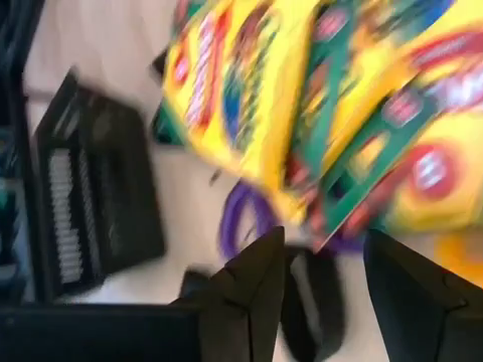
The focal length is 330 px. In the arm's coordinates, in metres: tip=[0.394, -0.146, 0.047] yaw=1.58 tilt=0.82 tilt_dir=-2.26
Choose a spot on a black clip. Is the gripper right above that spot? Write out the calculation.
Black clip: pixel (309, 303)
Spot straight below the gripper: (366, 239)
Offset right in the image ~ -0.021 m
Offset up in the image ~ -0.027 m
Image right, in the arm's axes = (cos(yaw), sin(yaw)) = (cos(1.58), sin(1.58)) = (-0.009, 1.000)
Image up, in the arm's axes = (-sin(yaw), cos(yaw)) = (-1.000, -0.009)
Move = offset right * image right + offset up * image up = -0.021 * (-0.009, 1.000) + (-0.027) * (-1.000, -0.009) = (0.027, -0.021) m
Goal = tip + move = (0.394, -0.146) + (0.027, -0.021) = (0.421, -0.167) m
Length of the move = sqrt(0.027**2 + (-0.021)**2) = 0.034 m
Lined up (within 0.02 m)? 0.034 >= 0.02, so no
